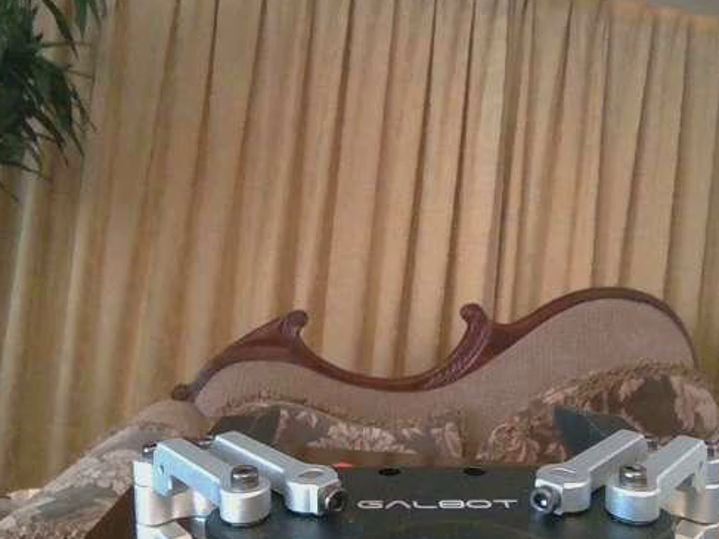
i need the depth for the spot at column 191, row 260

The spot at column 191, row 260 sits 90.3 inches from the camera.

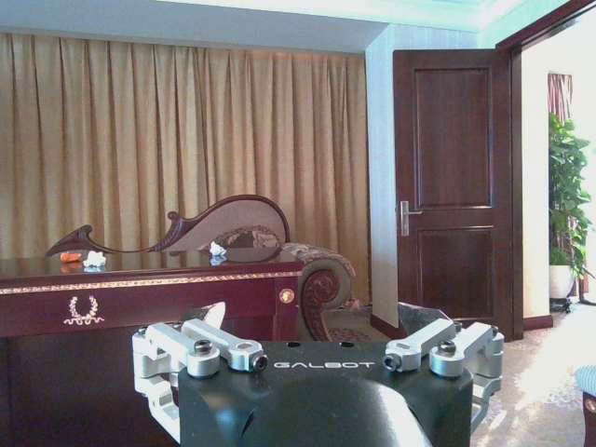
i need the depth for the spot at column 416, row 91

The spot at column 416, row 91 sits 95.8 inches from the camera.

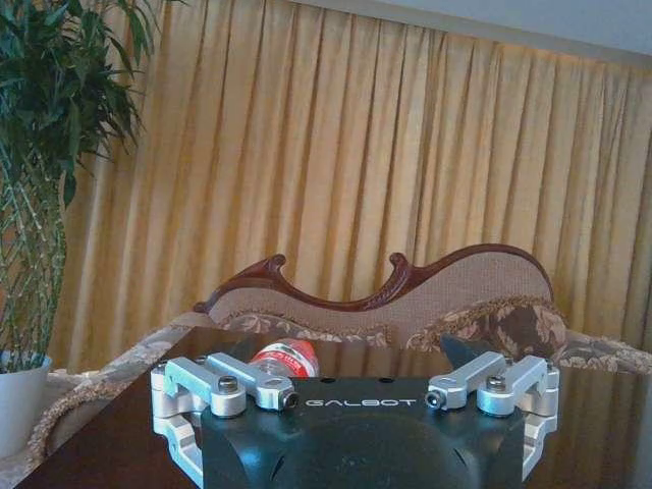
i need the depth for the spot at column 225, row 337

The spot at column 225, row 337 sits 24.6 inches from the camera.

